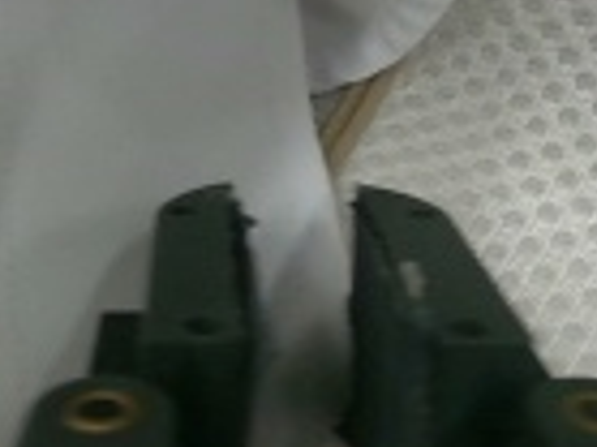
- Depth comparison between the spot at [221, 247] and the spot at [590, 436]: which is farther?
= spot at [221, 247]
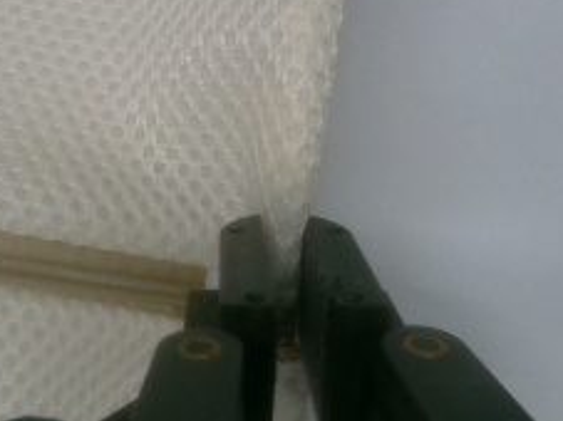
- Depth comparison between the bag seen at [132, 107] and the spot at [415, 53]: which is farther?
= spot at [415, 53]
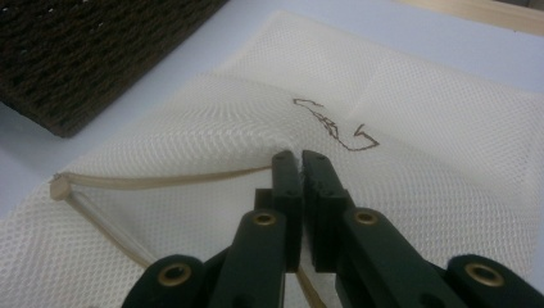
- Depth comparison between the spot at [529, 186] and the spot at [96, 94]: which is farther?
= spot at [96, 94]
